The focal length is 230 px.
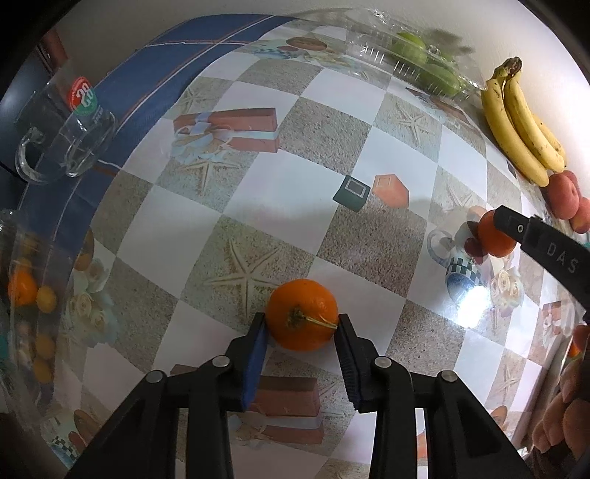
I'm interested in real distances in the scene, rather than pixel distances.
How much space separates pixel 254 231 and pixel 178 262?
0.054 meters

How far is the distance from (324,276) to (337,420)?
0.095 meters

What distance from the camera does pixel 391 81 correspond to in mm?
178

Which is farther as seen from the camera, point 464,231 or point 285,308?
point 464,231

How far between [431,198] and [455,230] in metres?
0.033

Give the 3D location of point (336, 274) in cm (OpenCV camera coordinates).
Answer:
(2.3, 0.9, 13.6)

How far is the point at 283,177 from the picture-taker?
0.145 metres

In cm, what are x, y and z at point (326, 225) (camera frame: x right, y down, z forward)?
(1.8, -2.1, 14.1)

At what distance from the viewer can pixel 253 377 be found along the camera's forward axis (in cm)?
7.5

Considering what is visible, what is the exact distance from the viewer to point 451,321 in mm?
135

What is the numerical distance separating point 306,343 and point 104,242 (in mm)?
166

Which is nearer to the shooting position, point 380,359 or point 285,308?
point 380,359

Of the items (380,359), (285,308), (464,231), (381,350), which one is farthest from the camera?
(464,231)

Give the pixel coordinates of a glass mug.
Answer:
(66, 136)

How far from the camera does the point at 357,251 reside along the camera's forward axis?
0.458 ft

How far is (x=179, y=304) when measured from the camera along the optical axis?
0.125 metres

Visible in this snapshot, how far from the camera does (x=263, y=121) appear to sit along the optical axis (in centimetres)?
15.3

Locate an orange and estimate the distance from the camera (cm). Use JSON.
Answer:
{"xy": [301, 313], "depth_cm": 9.5}

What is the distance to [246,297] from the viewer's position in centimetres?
13.0
